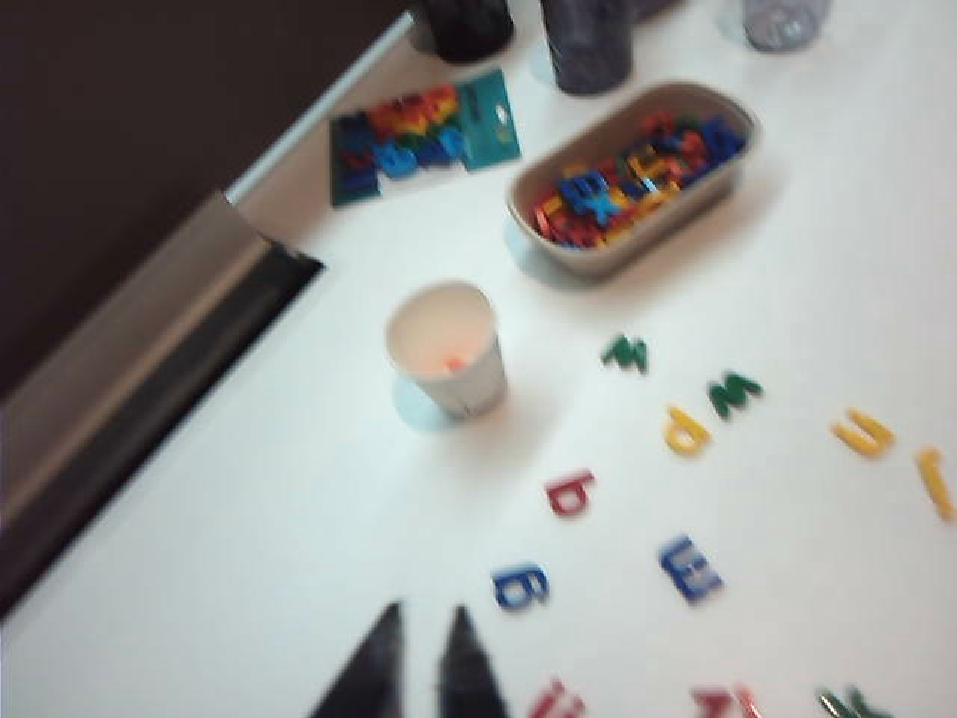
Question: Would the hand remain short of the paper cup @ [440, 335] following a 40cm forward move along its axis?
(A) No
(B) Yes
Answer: (A)

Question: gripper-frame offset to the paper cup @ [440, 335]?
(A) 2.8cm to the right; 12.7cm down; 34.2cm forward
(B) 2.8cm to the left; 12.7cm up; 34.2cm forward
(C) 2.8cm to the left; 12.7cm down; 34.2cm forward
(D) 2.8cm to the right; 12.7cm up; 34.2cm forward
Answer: (C)

